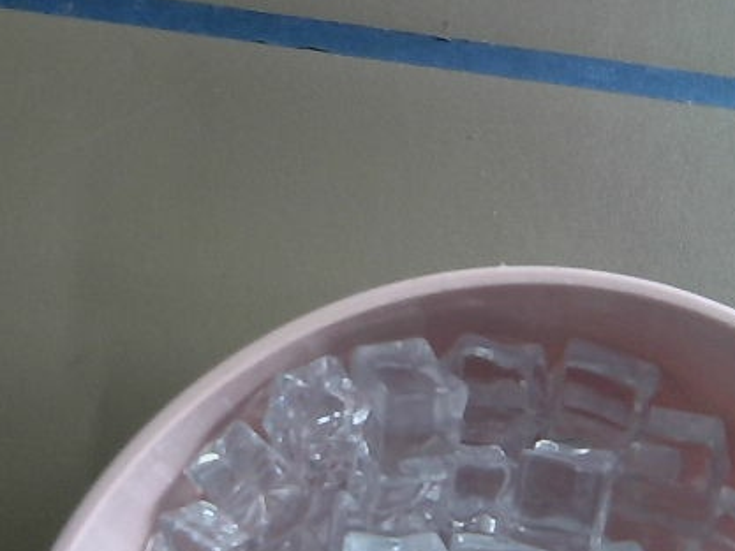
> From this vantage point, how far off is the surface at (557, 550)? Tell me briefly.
Roughly 20.0 cm.
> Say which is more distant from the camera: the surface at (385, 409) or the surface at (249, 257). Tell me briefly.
The farther one is the surface at (249, 257).
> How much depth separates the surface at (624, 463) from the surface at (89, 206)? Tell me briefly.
That's about 4.4 cm.
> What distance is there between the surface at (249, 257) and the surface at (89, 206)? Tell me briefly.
Best guess: 5.3 cm.
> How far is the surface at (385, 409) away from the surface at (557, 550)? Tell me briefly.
Roughly 5.3 cm.
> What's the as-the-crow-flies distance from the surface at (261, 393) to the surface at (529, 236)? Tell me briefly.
Around 10.9 cm.
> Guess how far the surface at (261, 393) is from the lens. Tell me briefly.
Approximately 19.4 cm.
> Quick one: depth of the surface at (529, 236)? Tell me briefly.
Somewhere near 26.1 cm.
